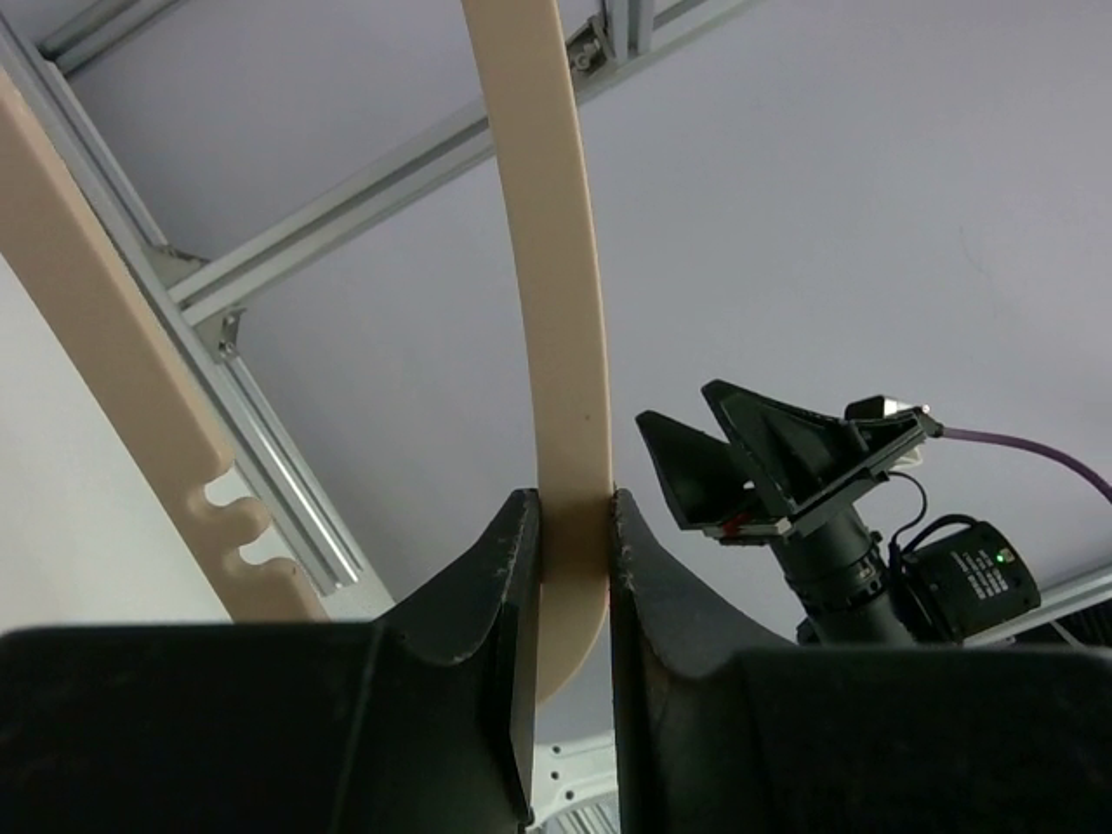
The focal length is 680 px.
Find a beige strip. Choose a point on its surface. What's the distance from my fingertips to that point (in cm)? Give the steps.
Where the fingertips would meet: pixel (569, 505), depth ~ 14.9 cm
Beige strip: pixel (66, 264), depth ~ 11.6 cm
Forward = object depth - fingertip depth = 11.6 - 14.9 = -3.3 cm
Right of the fingertips ~ -8.7 cm
Down from the fingertips ~ -4.6 cm
Total distance = sqrt(forward**2 + right**2 + down**2) = sqrt((-3.3)**2 + (-8.7)**2 + (-4.6)**2) = 10.4 cm
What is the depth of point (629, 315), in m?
0.738
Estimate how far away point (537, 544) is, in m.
0.122
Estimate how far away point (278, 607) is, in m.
0.145
